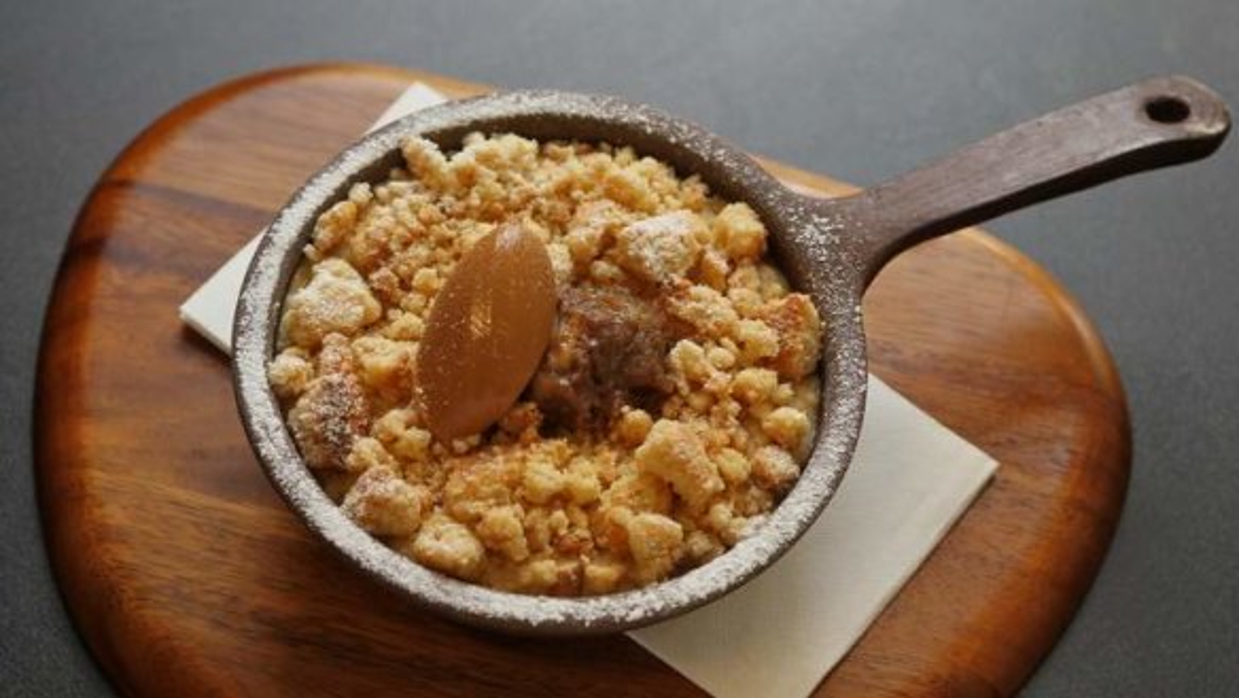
The cast iron skillet near (x=794, y=238) — how long is it? 26.0 centimetres
Guess the length of the skillet handle near (x=1040, y=162). 10.2 centimetres
Hey, how wide's the dessert in pan near (x=546, y=363)? 13.0 centimetres
Calculate the distance from the skillet handle near (x=1040, y=162) to the cast iron skillet near (x=794, y=238). 7.0 centimetres
From the camera, how far is the skillet handle near (x=1040, y=162)? 56.5 centimetres
